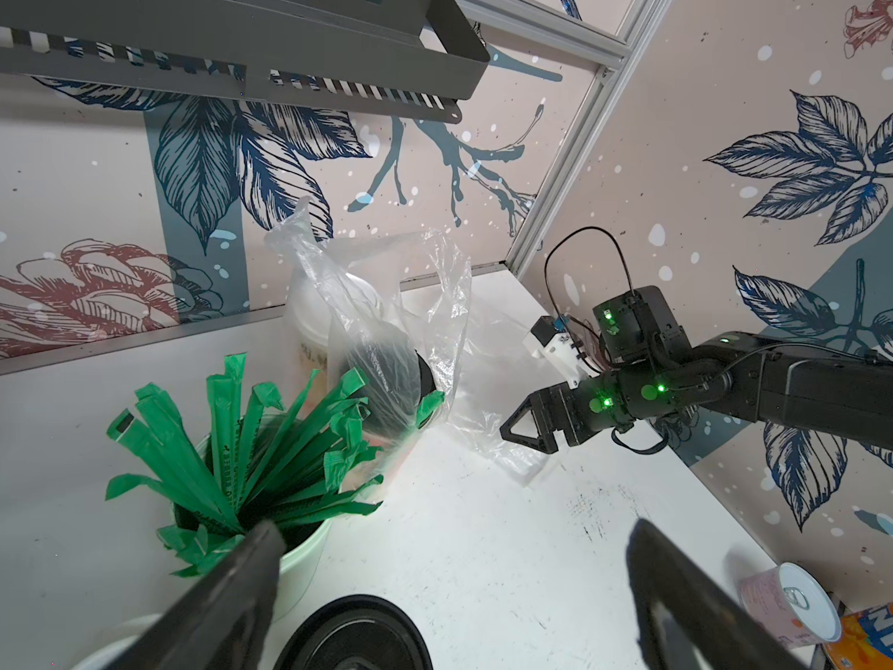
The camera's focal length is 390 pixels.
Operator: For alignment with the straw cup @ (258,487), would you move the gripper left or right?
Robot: Left.
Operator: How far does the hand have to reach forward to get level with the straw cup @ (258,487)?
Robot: 14.4 cm.
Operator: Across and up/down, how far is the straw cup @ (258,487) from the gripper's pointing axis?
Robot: 14.4 cm left and 15.1 cm down.
